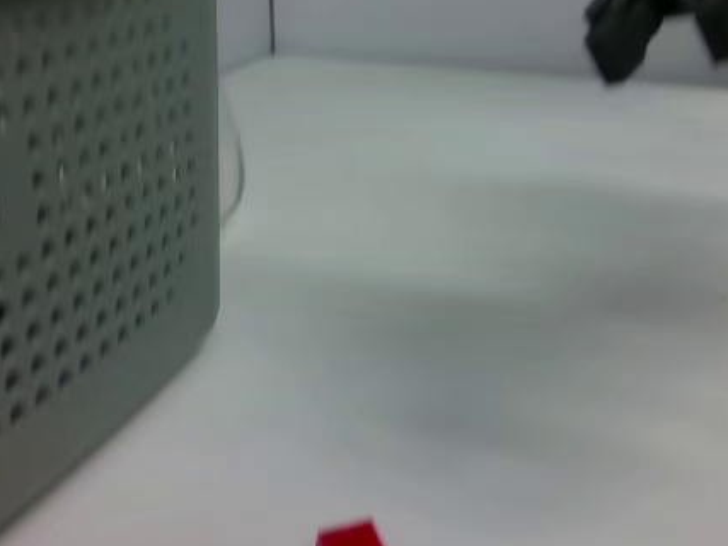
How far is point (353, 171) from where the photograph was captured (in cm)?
59.1

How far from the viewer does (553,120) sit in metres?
0.687

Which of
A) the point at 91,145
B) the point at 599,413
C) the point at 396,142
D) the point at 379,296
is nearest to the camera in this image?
the point at 91,145

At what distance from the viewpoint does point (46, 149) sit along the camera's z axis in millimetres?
271

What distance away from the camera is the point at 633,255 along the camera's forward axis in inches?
18.84

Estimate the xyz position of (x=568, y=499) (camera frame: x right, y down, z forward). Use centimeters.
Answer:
(5.9, 6.6, 31.1)

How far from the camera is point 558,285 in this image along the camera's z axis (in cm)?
44.7

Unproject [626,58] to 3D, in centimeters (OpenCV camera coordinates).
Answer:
(8.6, -7.1, 34.6)

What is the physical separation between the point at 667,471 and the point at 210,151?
182 mm

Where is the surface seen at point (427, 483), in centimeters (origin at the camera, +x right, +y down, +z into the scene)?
(1.9, 6.3, 31.7)

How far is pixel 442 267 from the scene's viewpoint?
46.7cm

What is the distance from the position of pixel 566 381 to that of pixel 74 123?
0.638 ft

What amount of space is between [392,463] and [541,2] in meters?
0.570

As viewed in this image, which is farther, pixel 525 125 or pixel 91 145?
pixel 525 125

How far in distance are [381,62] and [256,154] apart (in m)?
0.274

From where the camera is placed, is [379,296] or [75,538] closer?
[75,538]

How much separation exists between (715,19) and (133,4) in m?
0.172

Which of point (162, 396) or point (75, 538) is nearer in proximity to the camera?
point (75, 538)

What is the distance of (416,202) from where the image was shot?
54.5 cm

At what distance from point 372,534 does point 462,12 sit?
0.631 meters

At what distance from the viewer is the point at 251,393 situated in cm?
36.4

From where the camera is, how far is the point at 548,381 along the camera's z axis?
37.3 centimetres

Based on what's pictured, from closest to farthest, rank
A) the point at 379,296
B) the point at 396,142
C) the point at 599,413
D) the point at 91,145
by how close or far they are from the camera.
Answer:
the point at 91,145, the point at 599,413, the point at 379,296, the point at 396,142
